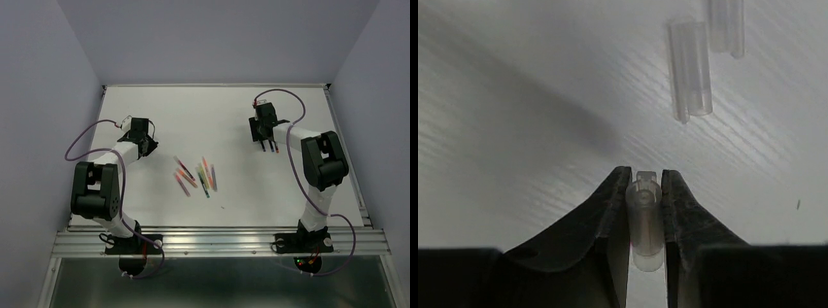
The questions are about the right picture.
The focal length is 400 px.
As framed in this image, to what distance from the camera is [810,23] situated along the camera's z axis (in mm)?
179

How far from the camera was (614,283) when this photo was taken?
96 millimetres

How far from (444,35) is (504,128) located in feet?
0.129

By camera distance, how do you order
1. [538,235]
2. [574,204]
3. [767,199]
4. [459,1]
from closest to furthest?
[538,235] < [459,1] < [574,204] < [767,199]

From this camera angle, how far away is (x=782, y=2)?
0.172 metres

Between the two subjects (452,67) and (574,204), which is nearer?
(452,67)

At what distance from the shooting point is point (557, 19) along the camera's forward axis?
15.4 cm

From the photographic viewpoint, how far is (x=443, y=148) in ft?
0.525

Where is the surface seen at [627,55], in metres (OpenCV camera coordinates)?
(0.002, -0.041, 0.164)

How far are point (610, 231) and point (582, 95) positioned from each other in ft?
0.284

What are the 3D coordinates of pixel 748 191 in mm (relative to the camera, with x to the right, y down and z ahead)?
(64, 19, 200)

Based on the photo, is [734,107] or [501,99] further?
[734,107]

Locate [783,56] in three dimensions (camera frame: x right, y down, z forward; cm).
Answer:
(7.5, -4.6, 18.1)

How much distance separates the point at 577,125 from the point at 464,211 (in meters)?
0.057

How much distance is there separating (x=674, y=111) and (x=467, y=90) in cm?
8.4

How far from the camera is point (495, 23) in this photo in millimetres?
150

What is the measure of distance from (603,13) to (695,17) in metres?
0.040

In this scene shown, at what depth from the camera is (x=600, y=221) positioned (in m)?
0.096

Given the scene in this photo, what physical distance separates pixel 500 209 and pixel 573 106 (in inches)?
2.06

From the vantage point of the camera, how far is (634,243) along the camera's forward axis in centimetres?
13.1

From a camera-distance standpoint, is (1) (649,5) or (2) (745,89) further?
(2) (745,89)

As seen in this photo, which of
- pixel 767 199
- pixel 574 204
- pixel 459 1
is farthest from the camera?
pixel 767 199

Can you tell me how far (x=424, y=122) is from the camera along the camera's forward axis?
0.510 ft
